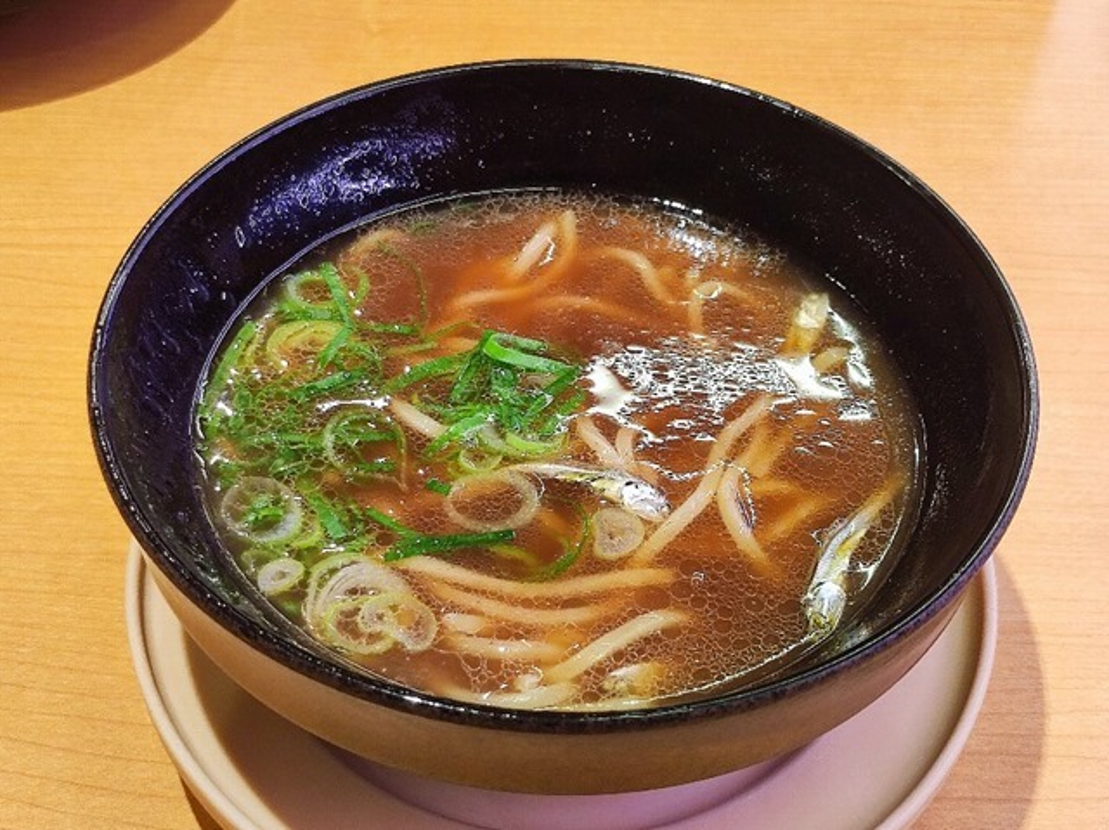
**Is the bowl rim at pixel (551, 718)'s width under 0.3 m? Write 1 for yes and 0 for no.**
1

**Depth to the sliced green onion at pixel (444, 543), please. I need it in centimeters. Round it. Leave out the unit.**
31

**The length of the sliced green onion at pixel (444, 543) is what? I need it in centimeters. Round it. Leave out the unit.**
2

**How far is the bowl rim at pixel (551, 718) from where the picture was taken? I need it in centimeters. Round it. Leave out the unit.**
25

